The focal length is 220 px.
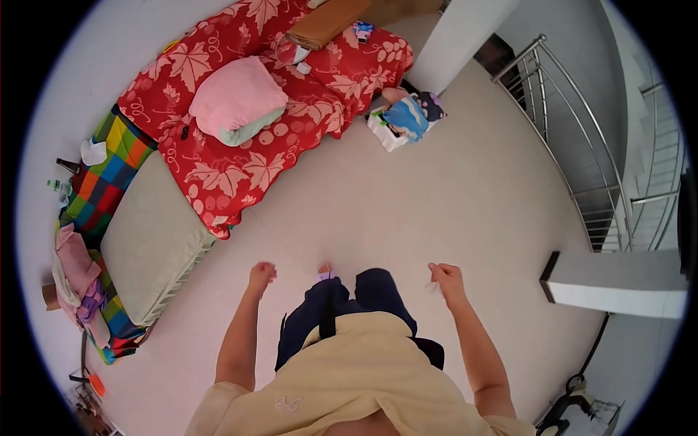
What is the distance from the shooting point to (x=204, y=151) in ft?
2.898

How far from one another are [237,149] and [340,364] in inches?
39.23

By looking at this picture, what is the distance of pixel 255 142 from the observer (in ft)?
3.055

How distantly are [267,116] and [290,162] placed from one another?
29.7cm

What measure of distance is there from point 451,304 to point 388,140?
1.152m

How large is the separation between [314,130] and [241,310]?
0.935m

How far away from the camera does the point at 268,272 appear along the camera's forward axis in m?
0.561

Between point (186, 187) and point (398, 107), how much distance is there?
4.058 feet

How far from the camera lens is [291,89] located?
0.979 metres

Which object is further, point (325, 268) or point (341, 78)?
point (325, 268)

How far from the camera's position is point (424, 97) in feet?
4.024

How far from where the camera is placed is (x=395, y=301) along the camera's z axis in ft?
2.449

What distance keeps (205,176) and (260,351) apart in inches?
45.13

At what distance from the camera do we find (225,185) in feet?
2.914

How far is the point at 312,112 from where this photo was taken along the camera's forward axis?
38.22 inches

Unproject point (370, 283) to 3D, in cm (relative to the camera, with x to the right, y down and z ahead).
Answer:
(6.1, 23.1, 85.8)

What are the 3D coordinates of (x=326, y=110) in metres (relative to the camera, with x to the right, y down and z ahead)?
(-0.143, -0.572, 1.001)

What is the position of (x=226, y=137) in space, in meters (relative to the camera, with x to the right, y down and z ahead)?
(-0.539, -0.366, 0.769)

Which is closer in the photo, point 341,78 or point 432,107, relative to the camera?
point 341,78

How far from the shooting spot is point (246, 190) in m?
0.969
